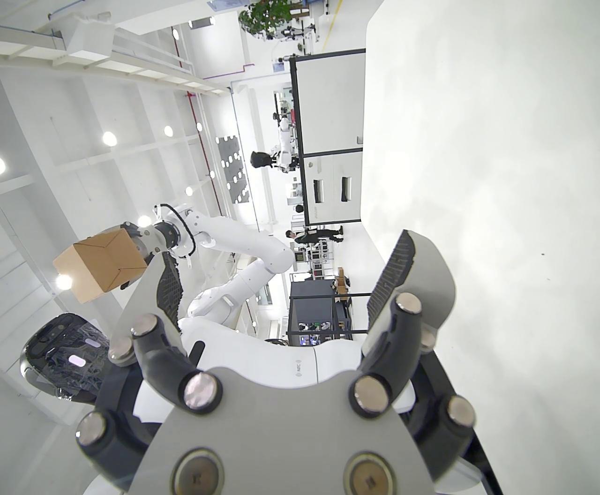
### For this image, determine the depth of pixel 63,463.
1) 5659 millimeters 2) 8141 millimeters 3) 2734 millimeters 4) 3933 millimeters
3)

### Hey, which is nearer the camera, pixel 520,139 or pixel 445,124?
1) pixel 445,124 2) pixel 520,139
2)

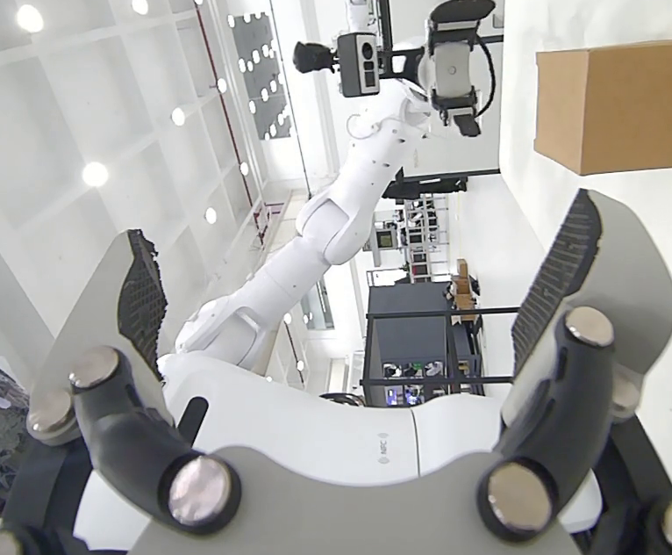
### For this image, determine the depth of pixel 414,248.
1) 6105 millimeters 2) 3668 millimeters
1)

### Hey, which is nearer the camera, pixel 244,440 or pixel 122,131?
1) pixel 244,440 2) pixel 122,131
1)

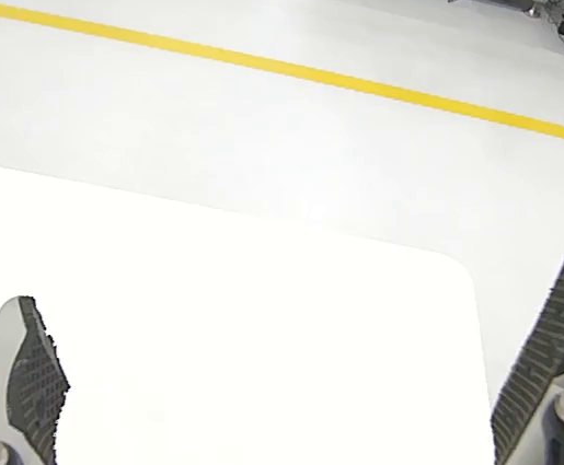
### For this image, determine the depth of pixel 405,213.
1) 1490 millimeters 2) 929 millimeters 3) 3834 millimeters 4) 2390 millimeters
1)

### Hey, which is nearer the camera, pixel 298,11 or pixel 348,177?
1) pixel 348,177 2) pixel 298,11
1)

